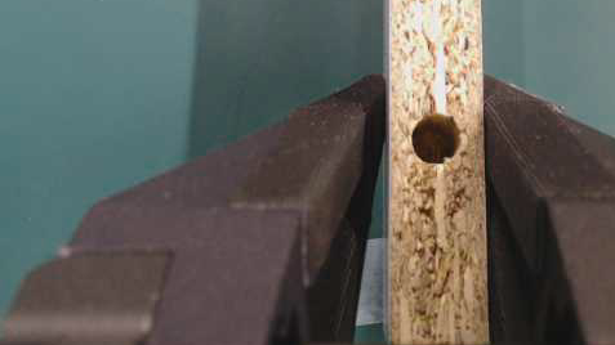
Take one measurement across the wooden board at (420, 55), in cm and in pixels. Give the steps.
True size: about 1.7 cm
Opposite edges: (387, 55), (482, 55)
Size in pixels = 482 - 387 = 95 px
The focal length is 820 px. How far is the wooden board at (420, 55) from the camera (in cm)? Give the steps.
Depth = focal length * true size / size in pixels = 820 * 1.7 / 95 = 14.7 cm
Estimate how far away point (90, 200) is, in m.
0.17
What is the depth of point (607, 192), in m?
0.09
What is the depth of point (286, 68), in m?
0.18
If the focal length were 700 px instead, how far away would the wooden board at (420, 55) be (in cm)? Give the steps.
Depth = focal length * true size / size in pixels = 700 * 1.7 / 95 = 12.5 cm
